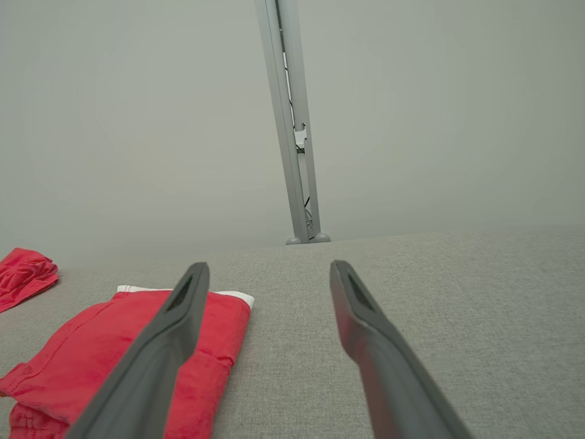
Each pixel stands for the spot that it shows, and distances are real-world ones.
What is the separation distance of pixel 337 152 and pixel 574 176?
47.8 cm

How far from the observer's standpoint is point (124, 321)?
24.7 centimetres

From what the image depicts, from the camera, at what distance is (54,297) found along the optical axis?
15.23 inches

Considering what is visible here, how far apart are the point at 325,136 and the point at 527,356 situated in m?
0.513

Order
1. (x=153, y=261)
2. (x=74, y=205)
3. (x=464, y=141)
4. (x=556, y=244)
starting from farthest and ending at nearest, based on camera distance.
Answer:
(x=74, y=205), (x=464, y=141), (x=153, y=261), (x=556, y=244)

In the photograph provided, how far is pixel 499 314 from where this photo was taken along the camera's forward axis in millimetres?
263

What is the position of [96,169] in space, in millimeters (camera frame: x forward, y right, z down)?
(699, -480, -121)

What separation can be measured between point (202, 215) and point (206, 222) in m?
0.022

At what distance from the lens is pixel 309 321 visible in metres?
0.277

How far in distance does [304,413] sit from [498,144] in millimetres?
646

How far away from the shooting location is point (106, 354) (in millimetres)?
217

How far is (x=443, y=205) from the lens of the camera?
2.262ft

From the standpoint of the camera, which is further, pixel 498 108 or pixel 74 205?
pixel 74 205

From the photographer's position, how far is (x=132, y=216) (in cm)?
74.7

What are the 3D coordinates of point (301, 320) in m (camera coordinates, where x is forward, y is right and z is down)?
(0.280, 0.008, 0.094)

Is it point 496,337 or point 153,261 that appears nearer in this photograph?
point 496,337

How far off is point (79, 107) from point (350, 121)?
60.4 cm

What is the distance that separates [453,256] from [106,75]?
2.371 feet

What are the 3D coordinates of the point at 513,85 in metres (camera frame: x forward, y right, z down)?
(0.578, 0.408, -0.247)

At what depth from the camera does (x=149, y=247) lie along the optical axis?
30.81 inches

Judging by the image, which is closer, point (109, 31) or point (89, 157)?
point (109, 31)

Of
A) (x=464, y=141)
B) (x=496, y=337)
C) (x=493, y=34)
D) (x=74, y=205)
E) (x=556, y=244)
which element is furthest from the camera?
(x=74, y=205)

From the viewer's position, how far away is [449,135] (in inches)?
24.67
